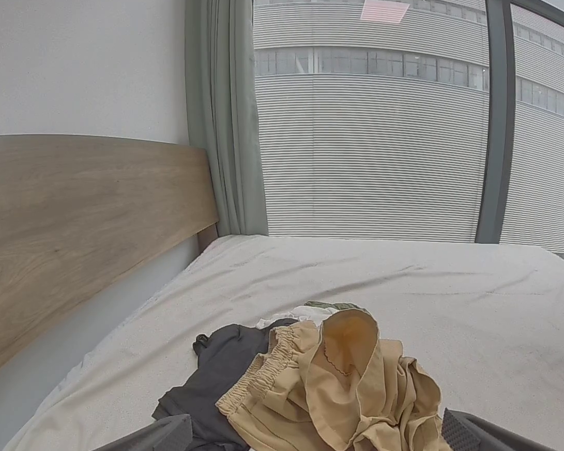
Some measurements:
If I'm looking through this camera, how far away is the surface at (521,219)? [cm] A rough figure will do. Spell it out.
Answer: one hundred thirty-one centimetres
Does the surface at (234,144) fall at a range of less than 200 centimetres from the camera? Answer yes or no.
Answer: yes
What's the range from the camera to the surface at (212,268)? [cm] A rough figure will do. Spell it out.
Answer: ninety-eight centimetres
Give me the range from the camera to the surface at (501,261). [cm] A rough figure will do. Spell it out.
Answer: ninety-seven centimetres
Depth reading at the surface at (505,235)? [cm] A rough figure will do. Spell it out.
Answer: one hundred thirty-four centimetres
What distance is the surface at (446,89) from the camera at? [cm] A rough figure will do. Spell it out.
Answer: one hundred thirty-five centimetres
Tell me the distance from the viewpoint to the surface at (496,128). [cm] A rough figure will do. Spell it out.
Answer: one hundred twenty-seven centimetres
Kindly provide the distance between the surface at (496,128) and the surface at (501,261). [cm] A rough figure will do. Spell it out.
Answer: eighty-five centimetres
